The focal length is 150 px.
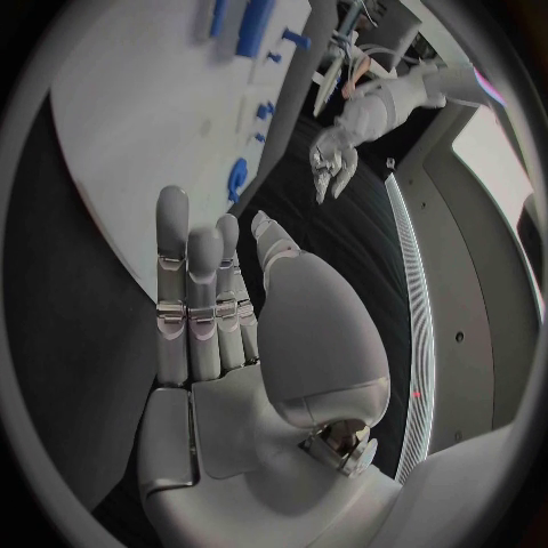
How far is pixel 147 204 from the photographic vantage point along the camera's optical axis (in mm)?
115

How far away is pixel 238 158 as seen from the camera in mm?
265

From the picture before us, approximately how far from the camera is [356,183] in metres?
1.516

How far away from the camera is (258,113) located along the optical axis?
0.734 ft

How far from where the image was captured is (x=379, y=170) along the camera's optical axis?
2.031 meters

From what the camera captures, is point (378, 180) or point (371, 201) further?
point (378, 180)

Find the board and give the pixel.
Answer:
(127,150)

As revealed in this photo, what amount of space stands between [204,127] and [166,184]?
0.068 metres

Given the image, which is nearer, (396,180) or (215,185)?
(215,185)

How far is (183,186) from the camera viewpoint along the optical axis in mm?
156

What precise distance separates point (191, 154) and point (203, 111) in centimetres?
4.1

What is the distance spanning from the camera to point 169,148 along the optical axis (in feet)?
0.351

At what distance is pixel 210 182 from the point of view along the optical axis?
21.4cm

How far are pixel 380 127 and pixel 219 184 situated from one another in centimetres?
38.2

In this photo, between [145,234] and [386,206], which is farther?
[386,206]

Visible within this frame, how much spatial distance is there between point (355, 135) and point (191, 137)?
0.354 m

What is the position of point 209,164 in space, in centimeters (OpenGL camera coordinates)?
(-8.4, 12.2, -18.7)

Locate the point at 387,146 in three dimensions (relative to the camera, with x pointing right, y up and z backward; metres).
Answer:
(1.878, 1.613, -1.704)
